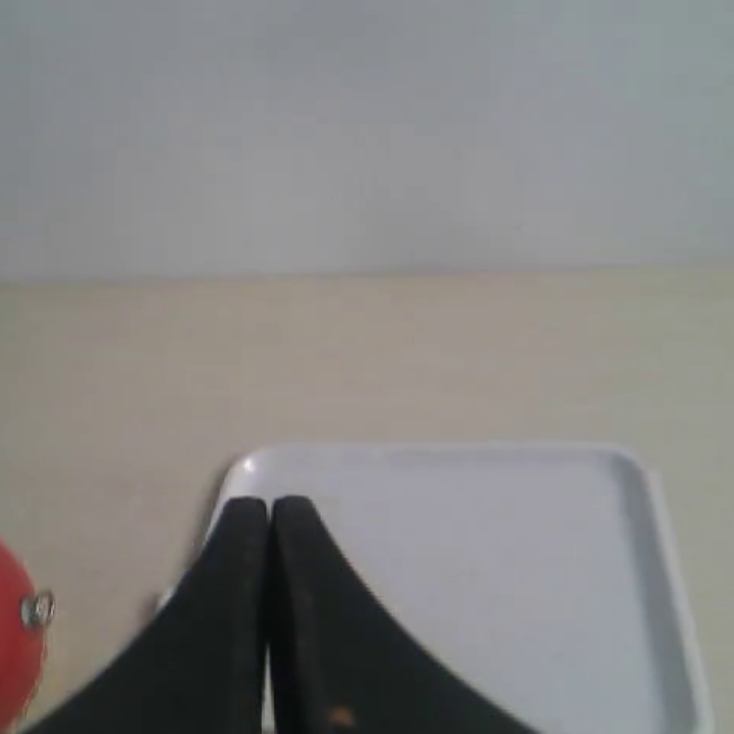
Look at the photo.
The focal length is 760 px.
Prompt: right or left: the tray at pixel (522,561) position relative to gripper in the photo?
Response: right

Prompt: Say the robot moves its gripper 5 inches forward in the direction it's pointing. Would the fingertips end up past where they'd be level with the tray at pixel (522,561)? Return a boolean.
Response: false

